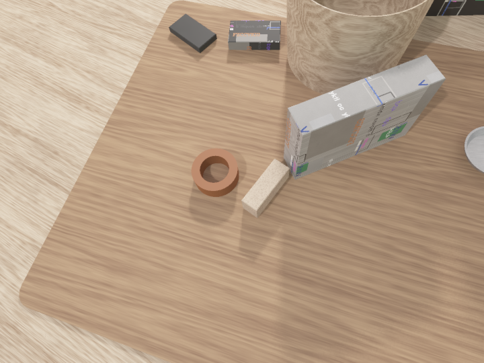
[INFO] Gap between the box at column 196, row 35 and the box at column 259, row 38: 18 mm
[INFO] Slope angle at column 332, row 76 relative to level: 87 deg
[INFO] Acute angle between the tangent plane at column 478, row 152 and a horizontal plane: 0 deg
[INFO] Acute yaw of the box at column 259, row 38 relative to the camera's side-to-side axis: 4 deg
